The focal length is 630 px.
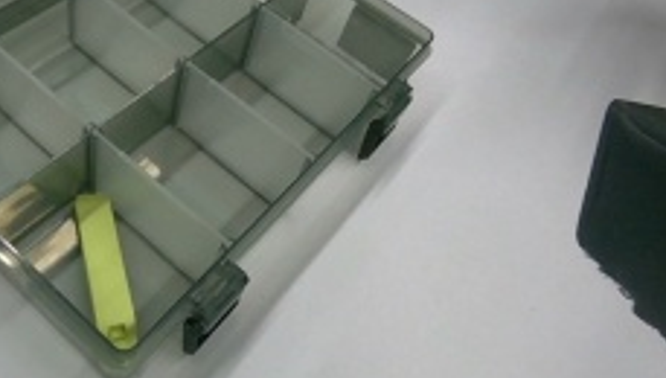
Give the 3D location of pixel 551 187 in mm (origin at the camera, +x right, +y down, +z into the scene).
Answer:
(102, -1, 323)

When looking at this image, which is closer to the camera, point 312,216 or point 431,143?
point 312,216

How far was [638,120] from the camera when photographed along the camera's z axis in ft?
0.279

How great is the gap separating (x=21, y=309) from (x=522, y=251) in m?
0.209

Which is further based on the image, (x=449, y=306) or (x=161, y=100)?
(x=449, y=306)

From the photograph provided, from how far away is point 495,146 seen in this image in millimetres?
325

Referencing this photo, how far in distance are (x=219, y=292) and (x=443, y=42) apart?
8.38 inches

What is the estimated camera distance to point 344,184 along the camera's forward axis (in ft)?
0.930

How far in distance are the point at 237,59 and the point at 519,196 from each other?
0.146m

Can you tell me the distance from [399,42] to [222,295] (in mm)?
152

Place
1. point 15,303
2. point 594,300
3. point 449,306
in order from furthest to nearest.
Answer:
point 594,300, point 449,306, point 15,303

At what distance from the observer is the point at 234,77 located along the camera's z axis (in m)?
0.294

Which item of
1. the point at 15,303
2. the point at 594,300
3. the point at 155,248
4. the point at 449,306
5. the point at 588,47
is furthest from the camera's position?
the point at 588,47

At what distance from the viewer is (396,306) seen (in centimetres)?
26.1

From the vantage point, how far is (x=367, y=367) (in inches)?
9.56

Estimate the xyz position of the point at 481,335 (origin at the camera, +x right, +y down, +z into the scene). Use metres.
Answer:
(0.057, 0.058, 0.267)

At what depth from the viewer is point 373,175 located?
0.955 feet

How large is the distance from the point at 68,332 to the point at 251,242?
7.2 cm

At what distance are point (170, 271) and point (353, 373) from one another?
0.077m

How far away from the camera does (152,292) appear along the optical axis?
228 mm

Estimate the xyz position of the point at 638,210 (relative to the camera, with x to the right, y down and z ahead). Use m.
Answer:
(0.037, 0.002, 0.085)

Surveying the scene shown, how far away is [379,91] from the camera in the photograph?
0.847 feet

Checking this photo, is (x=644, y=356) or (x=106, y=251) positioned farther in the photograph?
(x=644, y=356)
